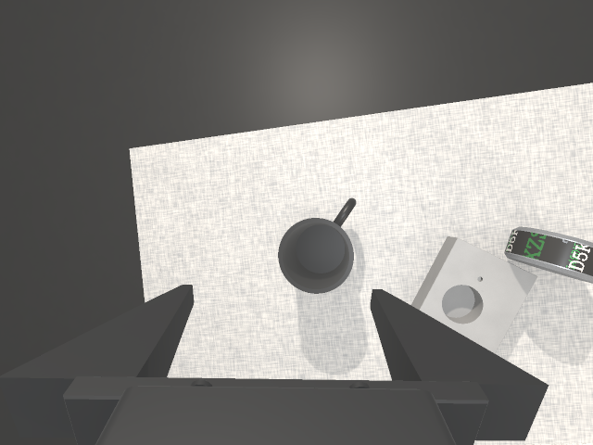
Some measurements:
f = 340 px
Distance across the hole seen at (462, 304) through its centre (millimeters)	43
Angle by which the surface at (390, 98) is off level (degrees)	0
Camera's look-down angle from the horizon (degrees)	83
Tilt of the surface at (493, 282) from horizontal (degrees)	0
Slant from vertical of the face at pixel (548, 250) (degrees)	54
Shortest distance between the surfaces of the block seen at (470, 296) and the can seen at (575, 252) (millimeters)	4
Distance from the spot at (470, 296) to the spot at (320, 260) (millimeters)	179
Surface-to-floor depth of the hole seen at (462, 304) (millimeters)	23
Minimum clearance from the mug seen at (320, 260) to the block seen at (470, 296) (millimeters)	92
